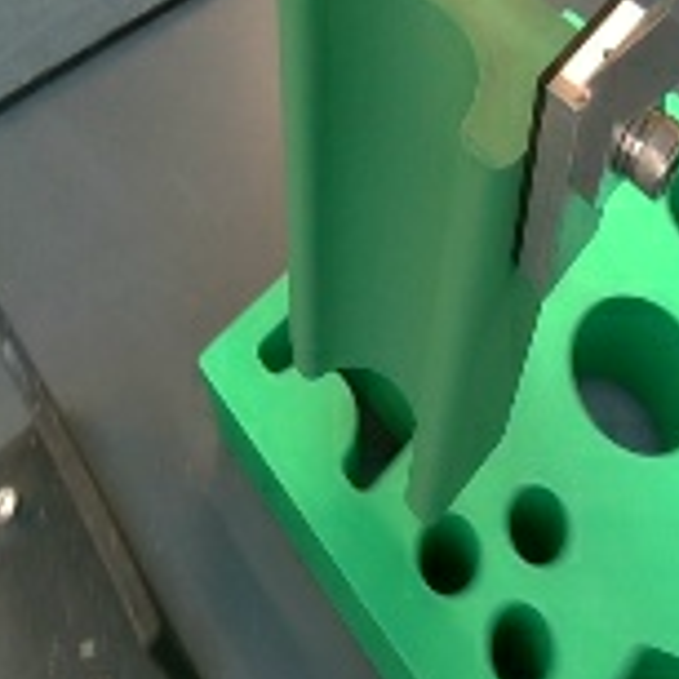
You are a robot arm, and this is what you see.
Question: What's the 3D distance the spot at pixel column 148, row 24 to the spot at pixel column 272, row 556? Answer in a sentence.
Answer: The segment joining the spot at pixel column 148, row 24 and the spot at pixel column 272, row 556 has a length of 26.7 centimeters.

Question: i need the depth for the spot at pixel column 37, row 352
Answer in a sentence.
Answer: The spot at pixel column 37, row 352 sits 33.1 centimeters from the camera.

Question: How long would a straight line from the spot at pixel column 441, row 312 to the spot at pixel column 370, row 627 be? Answer in a sentence.
Answer: As the crow flies, the spot at pixel column 441, row 312 to the spot at pixel column 370, row 627 is 12.6 centimeters.

Question: If you stretched a string from the spot at pixel column 627, row 197 straight to the spot at pixel column 321, row 641, how long would it be? Answer in a sentence.
Answer: The Euclidean distance from the spot at pixel column 627, row 197 to the spot at pixel column 321, row 641 measures 18.9 centimeters.

Question: What's the range from the camera to the spot at pixel column 272, row 556? Answer in a sentence.
Answer: The distance between the camera and the spot at pixel column 272, row 556 comes out to 28.7 centimeters.

Question: From where the camera sits, does the spot at pixel column 148, row 24 lie nearer than the spot at pixel column 370, row 627? (Y/N)
Answer: N.

Question: Which one is closer up, the spot at pixel column 627, row 197 or the spot at pixel column 441, row 312? Answer in a sentence.
Answer: Between the spot at pixel column 627, row 197 and the spot at pixel column 441, row 312, the one closer to the camera is the spot at pixel column 441, row 312.

